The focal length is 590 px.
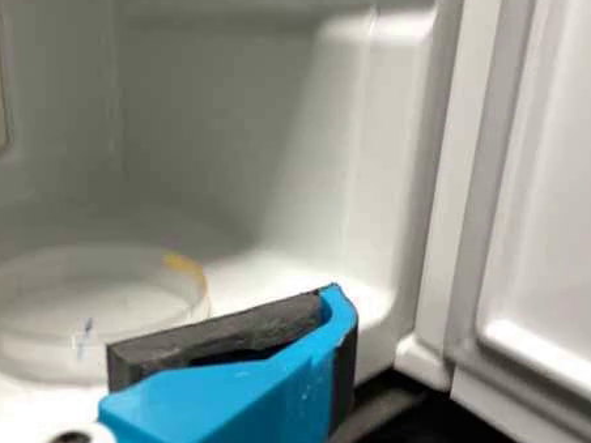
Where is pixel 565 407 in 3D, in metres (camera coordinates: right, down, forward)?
(0.101, 0.070, 0.227)

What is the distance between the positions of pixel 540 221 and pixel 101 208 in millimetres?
296

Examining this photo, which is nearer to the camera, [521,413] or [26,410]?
[26,410]

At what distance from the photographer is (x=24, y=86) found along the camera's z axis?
399mm

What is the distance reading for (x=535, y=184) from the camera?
0.228 m

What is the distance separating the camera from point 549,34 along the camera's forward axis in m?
0.212

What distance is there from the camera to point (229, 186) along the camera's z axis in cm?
36.1

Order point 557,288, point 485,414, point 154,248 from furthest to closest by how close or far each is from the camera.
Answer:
point 154,248
point 485,414
point 557,288

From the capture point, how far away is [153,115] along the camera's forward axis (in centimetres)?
41.3

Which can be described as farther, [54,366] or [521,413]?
[521,413]

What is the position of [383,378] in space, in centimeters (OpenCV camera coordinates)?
(4.5, 8.1, 30.6)

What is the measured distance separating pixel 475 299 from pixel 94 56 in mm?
321

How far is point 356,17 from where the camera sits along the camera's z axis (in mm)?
266

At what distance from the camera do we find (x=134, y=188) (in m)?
0.448

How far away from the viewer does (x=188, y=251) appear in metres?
0.344

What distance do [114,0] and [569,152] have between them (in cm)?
33.6

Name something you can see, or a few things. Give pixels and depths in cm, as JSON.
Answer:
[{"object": "petri dish", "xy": [76, 299], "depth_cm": 27.4}, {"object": "incubator", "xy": [279, 131], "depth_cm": 31.8}, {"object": "open door", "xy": [579, 221], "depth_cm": 21.5}]

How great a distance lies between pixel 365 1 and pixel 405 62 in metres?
0.034
